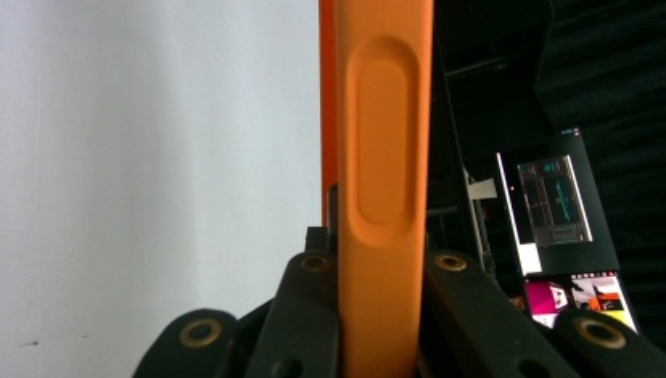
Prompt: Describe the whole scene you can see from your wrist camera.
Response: An orange object with a rounded recess in its side stands upright in the middle of the view, between the black parts of the gripper. To the left is a plain pale surface with a few small dark marks. To the right is a dark area with lit screens that appear tilted.

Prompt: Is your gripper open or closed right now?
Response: It looks closed around an orange object.

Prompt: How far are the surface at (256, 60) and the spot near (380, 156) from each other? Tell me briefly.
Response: Estimated: 30.1 centimeters.

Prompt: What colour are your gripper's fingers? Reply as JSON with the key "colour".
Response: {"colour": "black"}

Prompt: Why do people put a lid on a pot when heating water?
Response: A lid keeps the heat in, so the water boils sooner.

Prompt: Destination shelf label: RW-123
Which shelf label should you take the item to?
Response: Shelf RW-123.

